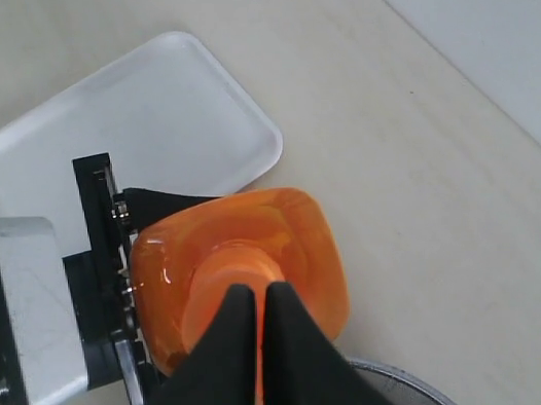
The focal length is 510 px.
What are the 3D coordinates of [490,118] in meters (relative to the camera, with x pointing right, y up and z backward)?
(0.192, 0.073, -0.447)

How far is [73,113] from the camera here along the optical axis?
47.8 centimetres

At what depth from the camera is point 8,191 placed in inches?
17.78

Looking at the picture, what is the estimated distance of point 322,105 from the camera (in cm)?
46.6

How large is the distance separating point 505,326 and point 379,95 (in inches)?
8.65

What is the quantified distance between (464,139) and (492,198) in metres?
0.058

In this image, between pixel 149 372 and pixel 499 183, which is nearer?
pixel 149 372

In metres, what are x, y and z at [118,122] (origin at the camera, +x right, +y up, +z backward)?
(-0.142, 0.075, -0.471)

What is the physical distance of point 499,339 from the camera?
14.88 inches

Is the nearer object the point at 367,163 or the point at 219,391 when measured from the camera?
the point at 219,391

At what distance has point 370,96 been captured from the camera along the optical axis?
1.528 ft

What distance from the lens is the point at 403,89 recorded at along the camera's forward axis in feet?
1.527

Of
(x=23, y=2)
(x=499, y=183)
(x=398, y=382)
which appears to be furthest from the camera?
(x=23, y=2)

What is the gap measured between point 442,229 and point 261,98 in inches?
7.81

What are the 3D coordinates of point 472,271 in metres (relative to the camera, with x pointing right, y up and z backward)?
(0.156, -0.053, -0.398)

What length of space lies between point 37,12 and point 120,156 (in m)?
0.207

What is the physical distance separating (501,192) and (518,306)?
0.092 m

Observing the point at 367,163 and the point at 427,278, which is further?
the point at 367,163

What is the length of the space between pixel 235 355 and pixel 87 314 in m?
0.169

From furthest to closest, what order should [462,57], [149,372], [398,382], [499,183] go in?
1. [462,57]
2. [499,183]
3. [398,382]
4. [149,372]

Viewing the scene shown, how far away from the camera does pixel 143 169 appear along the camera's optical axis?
0.451 m

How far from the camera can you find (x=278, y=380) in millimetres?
81

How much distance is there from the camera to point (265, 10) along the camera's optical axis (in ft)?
1.678
